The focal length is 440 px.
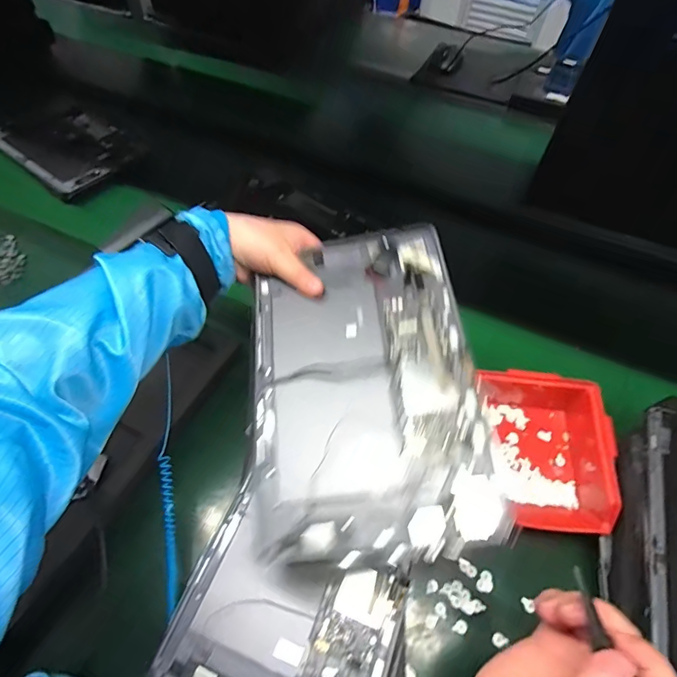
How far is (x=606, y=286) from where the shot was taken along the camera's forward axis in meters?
0.686

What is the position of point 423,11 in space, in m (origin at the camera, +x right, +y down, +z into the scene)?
(0.408, -1.567, 2.104)

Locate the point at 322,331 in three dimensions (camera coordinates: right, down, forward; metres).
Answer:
(-0.013, -0.006, 0.372)

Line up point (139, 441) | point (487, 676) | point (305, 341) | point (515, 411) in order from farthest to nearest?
point (515, 411) → point (139, 441) → point (305, 341) → point (487, 676)

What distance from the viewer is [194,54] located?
1.051 metres

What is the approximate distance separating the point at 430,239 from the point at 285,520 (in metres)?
0.259

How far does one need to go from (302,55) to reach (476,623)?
46.55 inches

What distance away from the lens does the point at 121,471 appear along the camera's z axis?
1.326ft

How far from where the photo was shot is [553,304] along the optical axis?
73.4cm

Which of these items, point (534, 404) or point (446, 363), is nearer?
point (446, 363)

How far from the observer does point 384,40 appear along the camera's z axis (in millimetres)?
2029

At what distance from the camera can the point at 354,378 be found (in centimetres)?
34.6

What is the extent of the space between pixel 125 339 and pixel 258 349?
10.1 centimetres

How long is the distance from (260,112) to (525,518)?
1.111 metres

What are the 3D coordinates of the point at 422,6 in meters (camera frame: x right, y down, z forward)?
(0.403, -1.581, 2.089)

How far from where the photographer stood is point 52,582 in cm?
35.9

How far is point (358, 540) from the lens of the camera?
29.2 cm

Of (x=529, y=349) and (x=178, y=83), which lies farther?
(x=178, y=83)

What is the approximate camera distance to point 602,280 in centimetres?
69.2

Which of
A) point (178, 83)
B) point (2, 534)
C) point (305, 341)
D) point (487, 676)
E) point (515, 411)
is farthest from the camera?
point (178, 83)

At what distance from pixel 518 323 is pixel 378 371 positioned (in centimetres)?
50.7

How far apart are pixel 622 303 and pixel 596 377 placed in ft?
0.389
